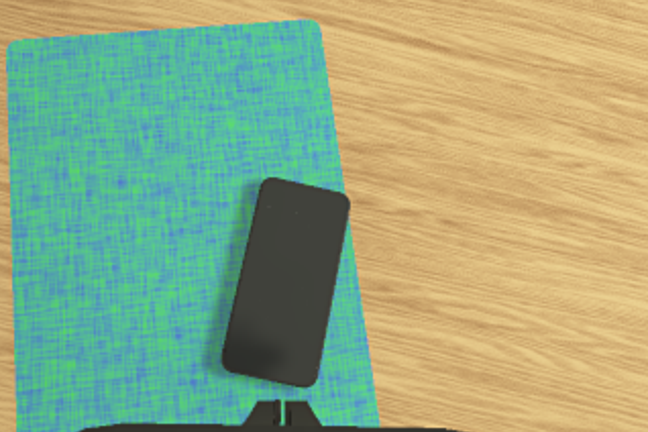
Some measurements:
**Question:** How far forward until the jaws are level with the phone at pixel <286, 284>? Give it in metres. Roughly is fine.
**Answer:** approximately 0.27 metres

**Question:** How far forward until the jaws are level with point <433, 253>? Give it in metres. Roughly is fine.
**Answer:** approximately 0.30 metres

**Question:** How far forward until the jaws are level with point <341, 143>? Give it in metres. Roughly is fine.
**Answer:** approximately 0.31 metres

